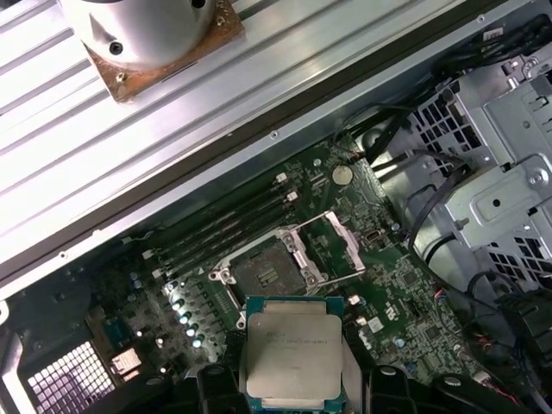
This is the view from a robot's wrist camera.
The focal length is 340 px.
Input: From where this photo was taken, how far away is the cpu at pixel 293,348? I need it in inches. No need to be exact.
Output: 6 in
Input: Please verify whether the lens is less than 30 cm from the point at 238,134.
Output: yes
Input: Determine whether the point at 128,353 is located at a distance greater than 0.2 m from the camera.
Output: yes
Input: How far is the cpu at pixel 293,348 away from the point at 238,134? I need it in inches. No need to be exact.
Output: 5 in
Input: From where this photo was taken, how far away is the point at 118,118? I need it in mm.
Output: 368 mm
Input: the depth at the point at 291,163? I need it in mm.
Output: 343 mm
